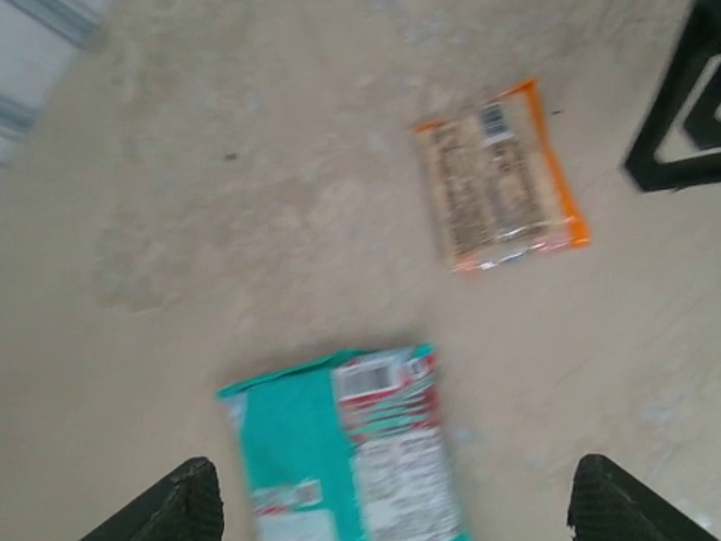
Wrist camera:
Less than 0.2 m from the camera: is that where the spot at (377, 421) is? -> no
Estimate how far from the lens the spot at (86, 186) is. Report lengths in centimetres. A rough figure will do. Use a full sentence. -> Seen from the camera, the spot at (86, 186) lies at a depth of 44 cm.
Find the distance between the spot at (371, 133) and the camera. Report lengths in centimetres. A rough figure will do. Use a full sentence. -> The spot at (371, 133) appears at a camera distance of 38 cm.
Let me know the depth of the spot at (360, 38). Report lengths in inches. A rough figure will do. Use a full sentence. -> The estimated depth of the spot at (360, 38) from the camera is 15 in.
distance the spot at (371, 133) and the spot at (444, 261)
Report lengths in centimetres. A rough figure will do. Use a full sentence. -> The 3D distance between the spot at (371, 133) and the spot at (444, 261) comes to 10 cm.
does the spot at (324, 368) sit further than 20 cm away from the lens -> yes
